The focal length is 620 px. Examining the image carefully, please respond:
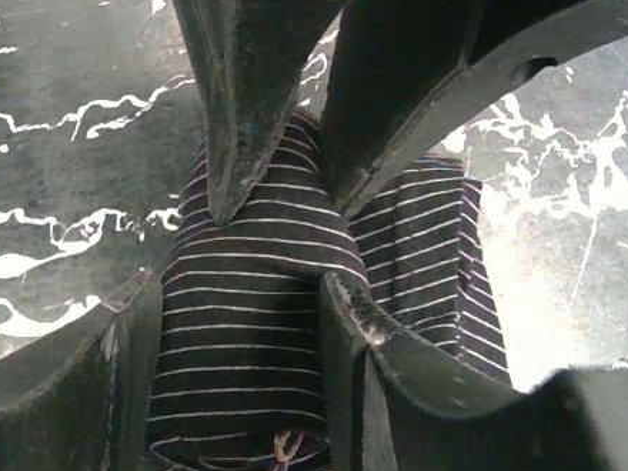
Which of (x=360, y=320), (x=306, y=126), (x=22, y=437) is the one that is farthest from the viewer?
(x=306, y=126)

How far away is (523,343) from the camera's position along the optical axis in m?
0.206

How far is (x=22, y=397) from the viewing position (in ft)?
0.234

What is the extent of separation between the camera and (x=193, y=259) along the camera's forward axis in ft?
0.497

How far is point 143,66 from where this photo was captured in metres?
0.198

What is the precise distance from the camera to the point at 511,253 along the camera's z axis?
213mm

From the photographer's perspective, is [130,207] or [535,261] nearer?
[130,207]

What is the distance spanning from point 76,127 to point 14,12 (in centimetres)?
4.6

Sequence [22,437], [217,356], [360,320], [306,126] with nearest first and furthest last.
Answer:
[22,437] → [360,320] → [217,356] → [306,126]

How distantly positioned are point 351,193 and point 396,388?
84 mm

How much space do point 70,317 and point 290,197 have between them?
2.95 inches

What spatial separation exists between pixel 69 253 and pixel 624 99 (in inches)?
8.21

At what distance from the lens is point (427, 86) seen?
12.1 cm

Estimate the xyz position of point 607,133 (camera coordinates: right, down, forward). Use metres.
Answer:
(0.108, -0.038, 0.235)

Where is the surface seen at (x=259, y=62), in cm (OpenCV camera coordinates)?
(-0.9, -2.9, 10.3)

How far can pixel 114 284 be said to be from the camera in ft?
0.590

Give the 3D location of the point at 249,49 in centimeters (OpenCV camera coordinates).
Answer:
(-1.1, -3.0, 9.9)

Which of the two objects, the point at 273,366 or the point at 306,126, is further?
the point at 306,126

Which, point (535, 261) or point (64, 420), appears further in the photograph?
point (535, 261)

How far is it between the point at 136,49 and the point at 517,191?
0.139 metres

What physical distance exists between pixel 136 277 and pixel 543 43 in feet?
0.306

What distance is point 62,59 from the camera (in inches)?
7.57

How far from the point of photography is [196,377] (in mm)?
144
